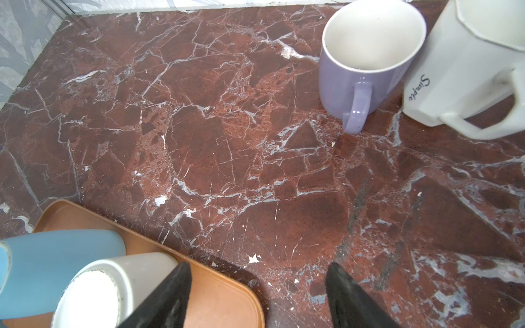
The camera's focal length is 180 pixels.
[request] In the gripper frame, what is the left/right and up/down move toward the lilac mug located at 374,33?
[1] 14 centimeters to the left, then 12 centimeters down
[2] 14 centimeters to the right, then 12 centimeters up
[3] 14 centimeters to the left, then 12 centimeters up
[4] 14 centimeters to the right, then 12 centimeters down
[reply] [2]
[request] How much must you move, and which ways, to put your fingers on the white mug located at 467,70?
[1] 16 centimeters to the right, then 9 centimeters down, then 9 centimeters forward
[2] 16 centimeters to the left, then 9 centimeters down, then 9 centimeters forward
[3] 16 centimeters to the left, then 9 centimeters up, then 9 centimeters forward
[4] 16 centimeters to the right, then 9 centimeters up, then 9 centimeters forward
[reply] [4]
[request] How far does the camera sit from the lilac mug located at 374,33?
[1] 21 centimeters
[2] 11 centimeters
[reply] [1]
[request] On which side, left or right, of the fingers is the tray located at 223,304?
[1] left
[2] right
[reply] [1]
